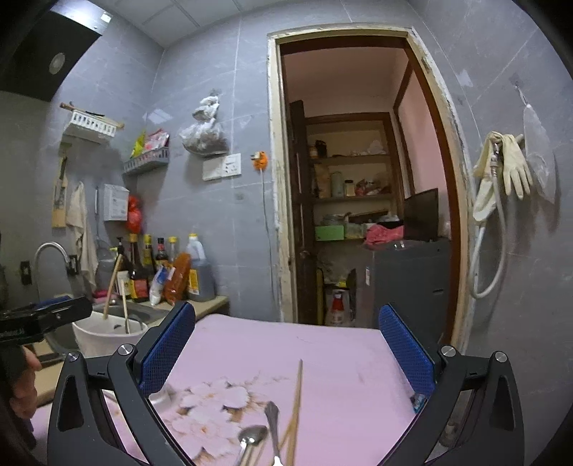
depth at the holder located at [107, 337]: 18.9 centimeters
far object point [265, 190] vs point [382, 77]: point [382, 77]
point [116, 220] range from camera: 81.5 centimeters
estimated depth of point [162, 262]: 83.7 centimeters
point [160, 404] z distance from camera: 20.5 centimeters
